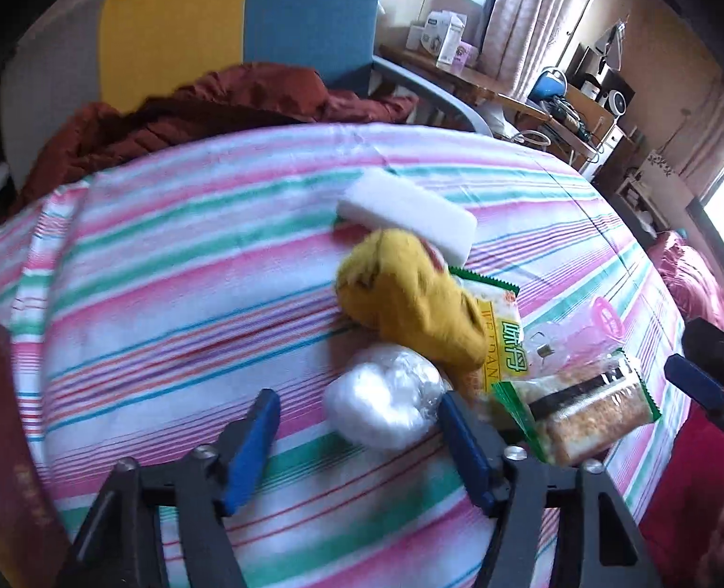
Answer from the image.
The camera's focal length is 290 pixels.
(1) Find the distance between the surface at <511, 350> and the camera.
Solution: 14.7 cm
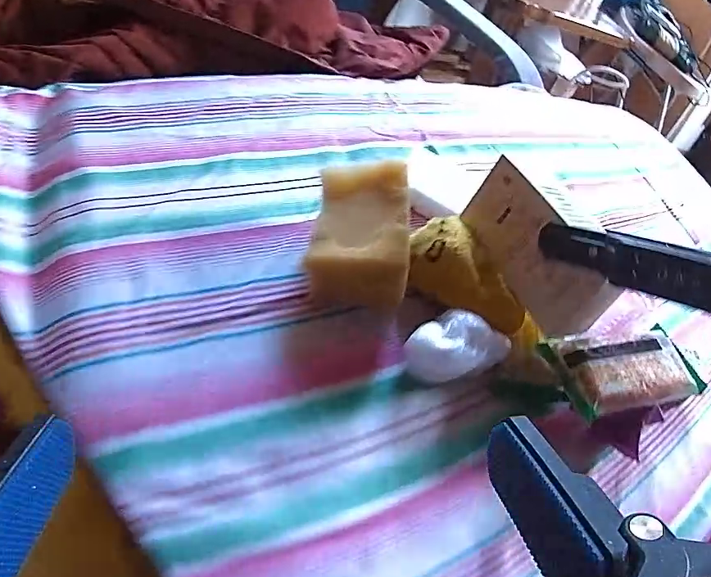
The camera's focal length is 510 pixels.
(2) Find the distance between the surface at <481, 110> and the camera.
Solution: 50.3 cm
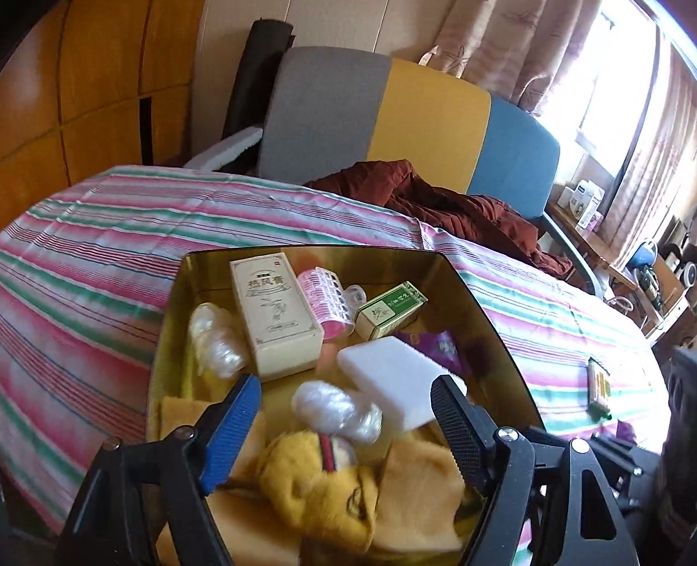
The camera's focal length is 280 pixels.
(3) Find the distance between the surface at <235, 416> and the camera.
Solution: 8.4 cm
